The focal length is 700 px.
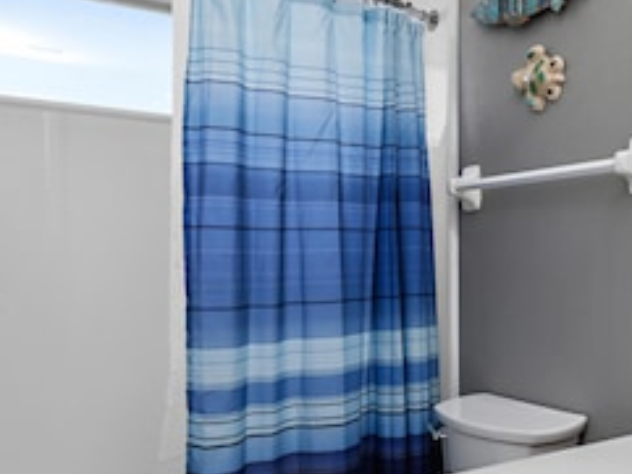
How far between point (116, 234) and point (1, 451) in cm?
74

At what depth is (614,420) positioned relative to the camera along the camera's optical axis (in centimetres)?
143

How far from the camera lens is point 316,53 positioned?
1864 mm

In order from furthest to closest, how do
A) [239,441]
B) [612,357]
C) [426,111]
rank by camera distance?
1. [426,111]
2. [239,441]
3. [612,357]

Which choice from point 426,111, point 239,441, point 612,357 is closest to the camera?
point 612,357

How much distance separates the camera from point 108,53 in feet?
8.71

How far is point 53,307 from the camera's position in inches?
97.3

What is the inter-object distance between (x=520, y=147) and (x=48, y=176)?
58.2 inches

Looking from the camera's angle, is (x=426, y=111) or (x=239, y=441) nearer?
(x=239, y=441)

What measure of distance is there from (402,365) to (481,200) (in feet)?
1.69

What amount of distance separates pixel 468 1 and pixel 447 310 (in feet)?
2.97

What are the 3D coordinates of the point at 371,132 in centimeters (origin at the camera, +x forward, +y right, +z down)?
(190, 16, -27)

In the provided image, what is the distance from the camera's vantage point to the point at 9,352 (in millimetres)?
2424

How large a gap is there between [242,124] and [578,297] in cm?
89

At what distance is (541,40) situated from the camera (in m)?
1.71

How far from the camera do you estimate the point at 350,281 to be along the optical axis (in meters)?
1.85

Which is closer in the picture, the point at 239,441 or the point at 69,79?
the point at 239,441

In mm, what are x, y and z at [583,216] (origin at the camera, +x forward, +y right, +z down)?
(1555, 632, -52)

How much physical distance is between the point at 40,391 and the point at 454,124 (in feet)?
5.03

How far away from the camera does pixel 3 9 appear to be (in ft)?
8.41

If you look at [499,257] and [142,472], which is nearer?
[499,257]

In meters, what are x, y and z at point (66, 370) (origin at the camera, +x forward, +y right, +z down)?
(2.48, -0.74, 0.44)

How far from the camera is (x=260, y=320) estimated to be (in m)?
1.75
